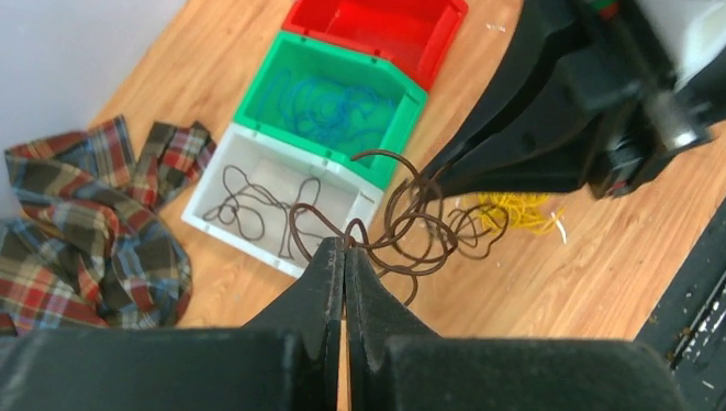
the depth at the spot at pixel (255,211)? about 569 mm
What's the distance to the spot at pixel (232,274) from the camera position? about 558 mm
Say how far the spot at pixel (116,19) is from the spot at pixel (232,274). about 372 mm
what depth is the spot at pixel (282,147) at about 499 mm
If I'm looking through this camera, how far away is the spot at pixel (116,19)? about 606 mm
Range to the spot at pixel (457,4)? about 534 mm
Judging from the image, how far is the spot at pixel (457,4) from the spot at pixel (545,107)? about 411 mm
